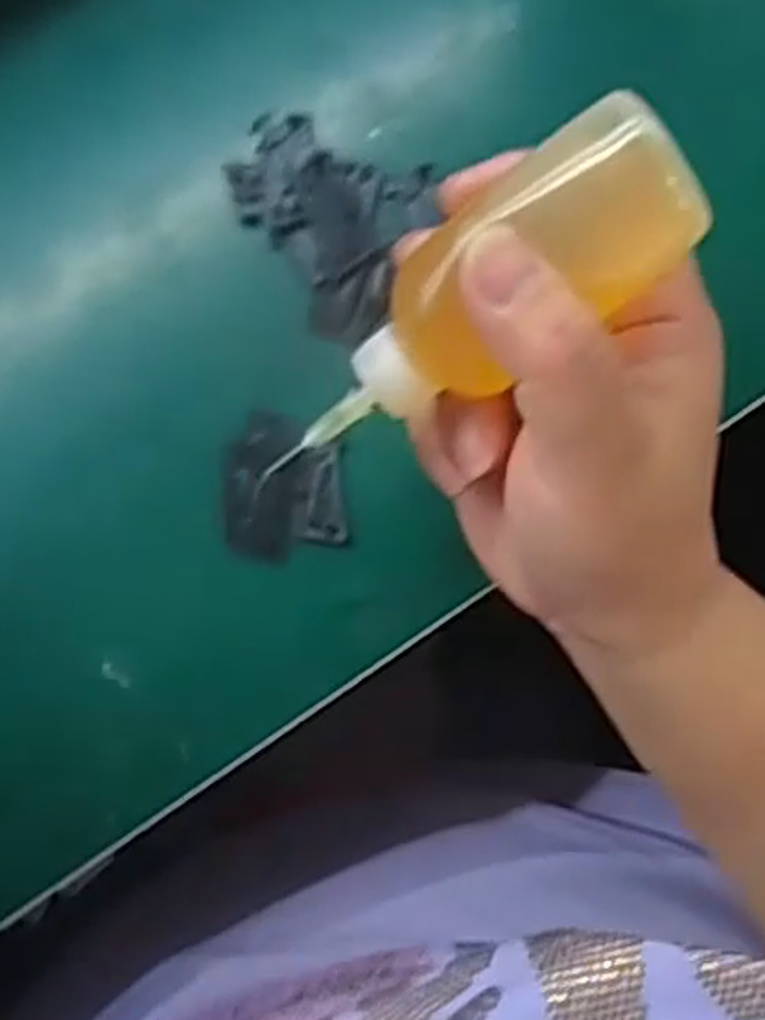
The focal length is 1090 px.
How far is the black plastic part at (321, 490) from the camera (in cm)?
32.7
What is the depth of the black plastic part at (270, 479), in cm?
32.4
